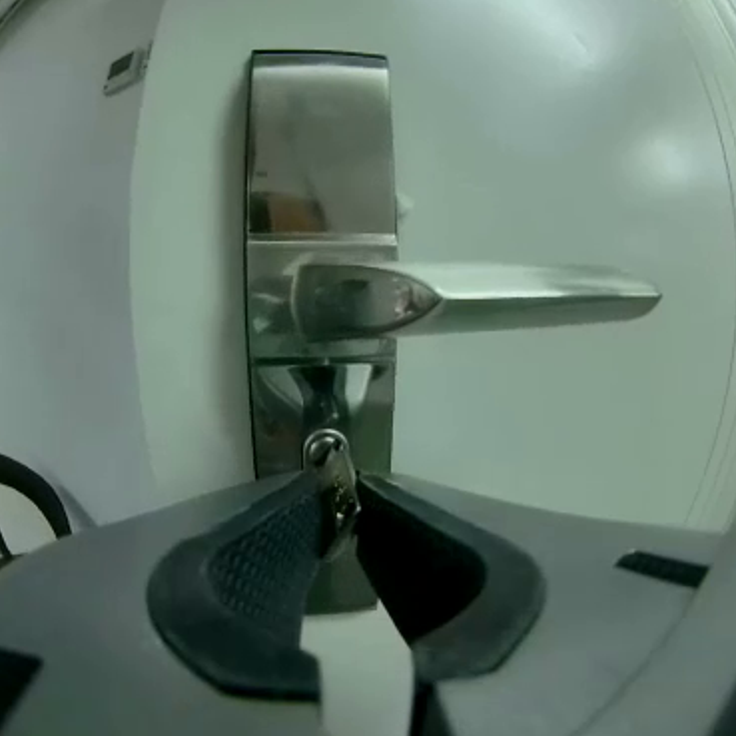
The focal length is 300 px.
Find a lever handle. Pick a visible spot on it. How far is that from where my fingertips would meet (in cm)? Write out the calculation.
Where the fingertips would meet: at (353, 464), depth ≈ 11.0 cm
Lever handle: at (342, 300), depth ≈ 7.8 cm
Forward = object depth - fingertip depth = 7.8 - 11.0 = -3.2 cm
Right of the fingertips ≈ -0.6 cm
Down from the fingertips ≈ -6.0 cm
Distance = sqrt(forward^2 + right^2 + down^2) = sqrt((-3.2)^2 + (-0.6)^2 + (-6.0)^2) = 6.8 cm
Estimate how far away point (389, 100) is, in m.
0.122
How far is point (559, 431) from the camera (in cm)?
15.2
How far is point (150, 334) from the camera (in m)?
0.130
